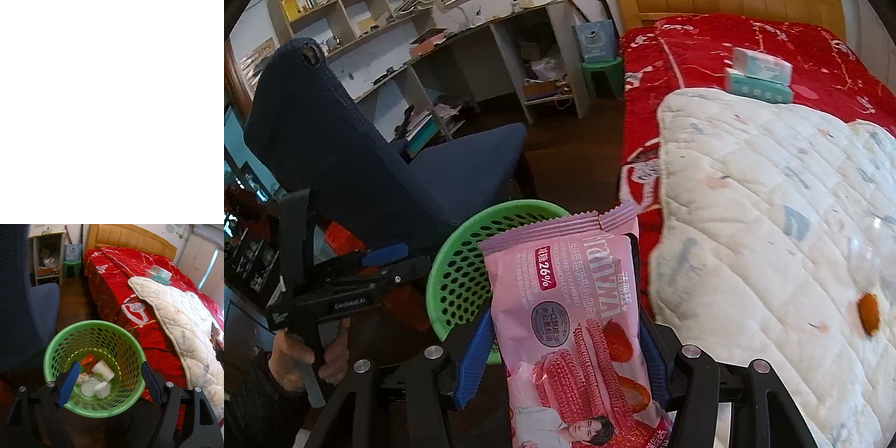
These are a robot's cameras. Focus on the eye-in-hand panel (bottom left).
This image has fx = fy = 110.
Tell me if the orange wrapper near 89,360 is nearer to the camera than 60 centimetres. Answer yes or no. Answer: yes
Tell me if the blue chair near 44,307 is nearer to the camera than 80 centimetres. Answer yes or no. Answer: yes
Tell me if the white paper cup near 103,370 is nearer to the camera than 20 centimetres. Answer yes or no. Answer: no
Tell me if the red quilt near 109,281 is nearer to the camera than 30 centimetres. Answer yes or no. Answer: no
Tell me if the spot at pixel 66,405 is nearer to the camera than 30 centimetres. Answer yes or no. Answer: yes
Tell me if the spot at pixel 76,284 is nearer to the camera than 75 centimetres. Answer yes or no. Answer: no
